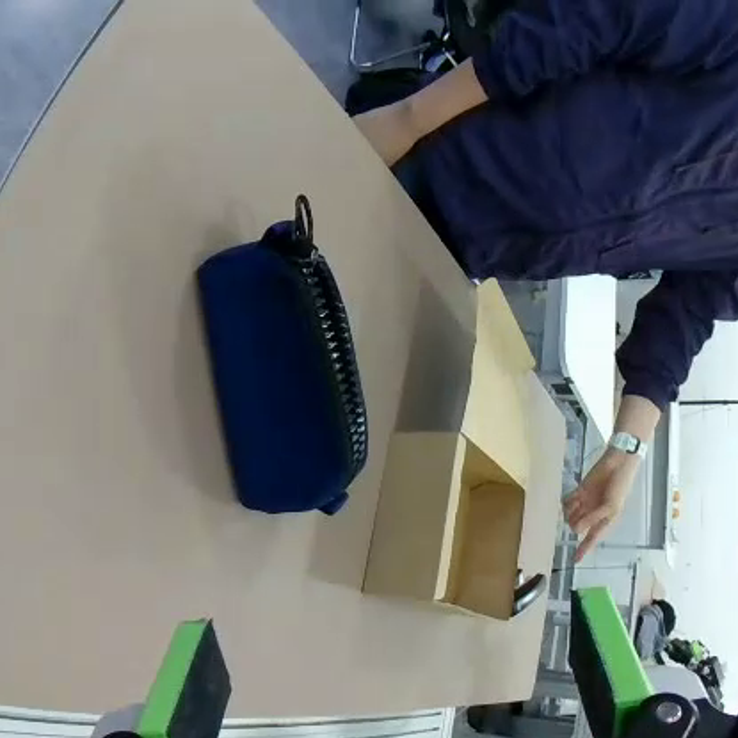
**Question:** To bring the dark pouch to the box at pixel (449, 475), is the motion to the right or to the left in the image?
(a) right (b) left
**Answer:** (a)

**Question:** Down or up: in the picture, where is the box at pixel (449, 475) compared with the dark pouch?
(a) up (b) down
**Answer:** (b)

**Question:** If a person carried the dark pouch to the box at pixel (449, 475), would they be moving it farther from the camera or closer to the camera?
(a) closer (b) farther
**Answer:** (b)

